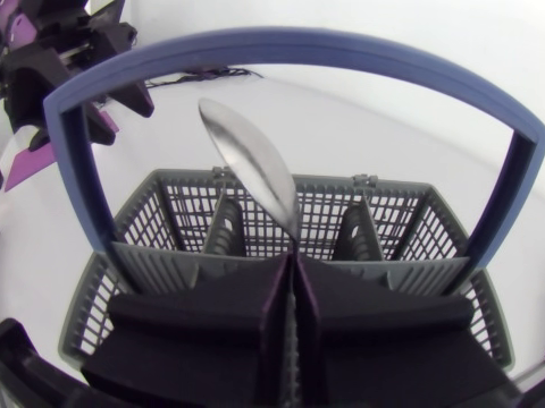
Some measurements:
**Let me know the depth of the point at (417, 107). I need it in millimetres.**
525 mm.

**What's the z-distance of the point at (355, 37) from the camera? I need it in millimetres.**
49 mm or so.

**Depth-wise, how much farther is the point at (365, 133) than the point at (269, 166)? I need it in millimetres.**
Around 413 mm deeper.

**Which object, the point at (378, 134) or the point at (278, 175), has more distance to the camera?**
The farther one is the point at (378, 134).

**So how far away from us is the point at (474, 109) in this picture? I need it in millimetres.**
Approximately 414 mm.

